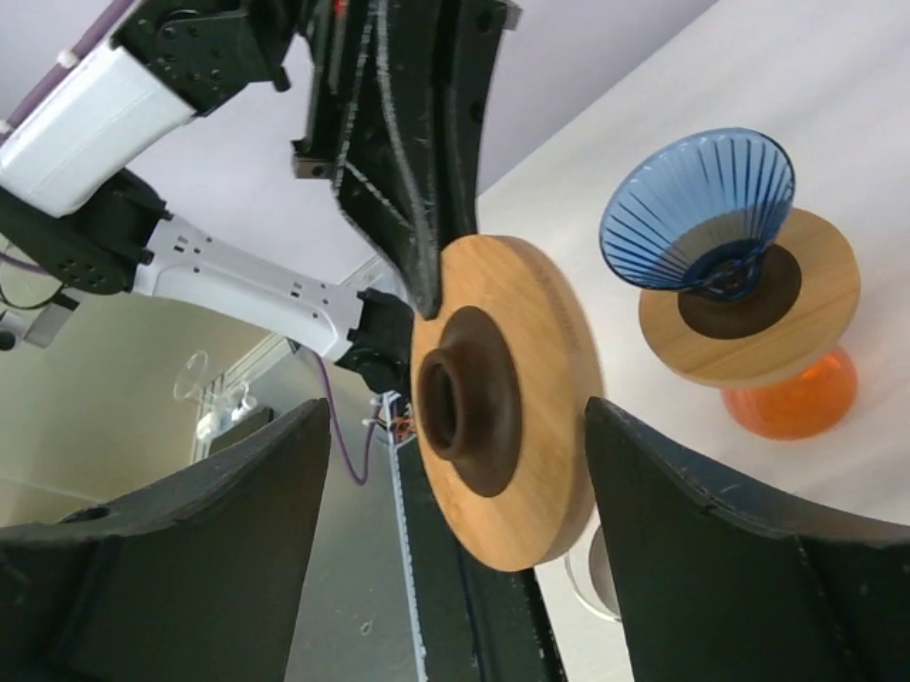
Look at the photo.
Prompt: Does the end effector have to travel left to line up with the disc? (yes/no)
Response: no

